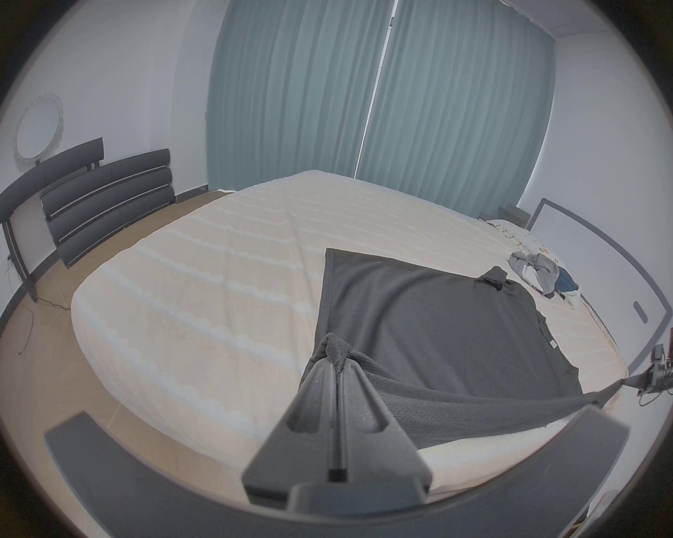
1. Checking: how far is pixel (181,290) from my camera right now? Answer in m. Just the number.
0.212
2. How far from the camera would you say pixel (379,263) is? Answer in m. Just the number.
0.350
3. What's the length of the vector from pixel (181,290) to pixel (335,242)? Answer in m. Just the number.
0.307
4. Report the depth value at pixel (335,242). Answer in m. Just the number.
0.405
5. What's the depth of pixel (288,147) in this frame? Answer in m. Just the number.
1.457
6. Which one is deeper in the image, pixel (468,133) or pixel (408,319)?
pixel (468,133)
